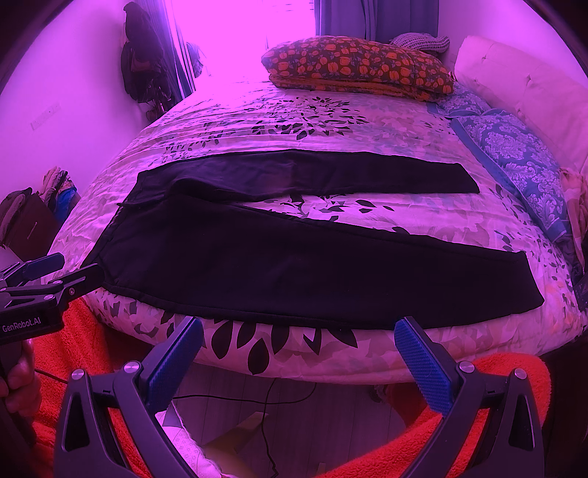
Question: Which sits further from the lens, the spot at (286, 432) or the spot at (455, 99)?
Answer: the spot at (455, 99)

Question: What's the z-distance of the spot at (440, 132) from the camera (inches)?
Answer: 24.8 inches

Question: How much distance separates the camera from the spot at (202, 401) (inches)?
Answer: 22.9 inches

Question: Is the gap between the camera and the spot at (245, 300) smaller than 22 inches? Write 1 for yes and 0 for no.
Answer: 1

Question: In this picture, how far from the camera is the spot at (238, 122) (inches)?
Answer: 27.1 inches

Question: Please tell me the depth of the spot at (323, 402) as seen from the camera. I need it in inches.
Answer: 22.2 inches

